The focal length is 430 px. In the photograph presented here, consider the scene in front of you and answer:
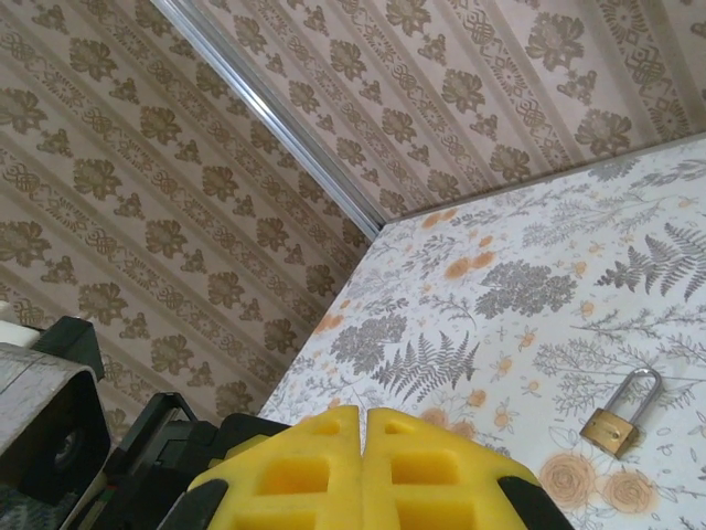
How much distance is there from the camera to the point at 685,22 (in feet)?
1.41

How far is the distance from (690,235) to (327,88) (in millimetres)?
583

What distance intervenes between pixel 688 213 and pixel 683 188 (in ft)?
0.13

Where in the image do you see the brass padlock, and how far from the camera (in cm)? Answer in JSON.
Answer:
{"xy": [616, 417], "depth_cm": 31.0}

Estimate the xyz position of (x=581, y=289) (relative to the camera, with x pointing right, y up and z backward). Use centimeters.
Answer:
(22.6, -2.5, -42.9)

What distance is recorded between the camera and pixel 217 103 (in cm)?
79.7

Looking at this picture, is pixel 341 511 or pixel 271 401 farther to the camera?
pixel 271 401

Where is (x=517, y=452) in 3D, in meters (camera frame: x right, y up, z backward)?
(0.135, -0.156, -0.356)

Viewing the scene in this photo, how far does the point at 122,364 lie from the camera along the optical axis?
2.193 feet

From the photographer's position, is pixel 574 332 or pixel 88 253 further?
pixel 88 253

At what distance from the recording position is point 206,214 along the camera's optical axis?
0.77 meters

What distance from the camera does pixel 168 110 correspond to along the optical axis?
0.74m

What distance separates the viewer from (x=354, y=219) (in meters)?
0.95

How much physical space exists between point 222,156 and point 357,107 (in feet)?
0.87

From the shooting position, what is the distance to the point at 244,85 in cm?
80.6

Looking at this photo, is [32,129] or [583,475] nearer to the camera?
[583,475]

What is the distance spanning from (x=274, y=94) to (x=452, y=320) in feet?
1.87

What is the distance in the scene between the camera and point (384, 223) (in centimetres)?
95.7
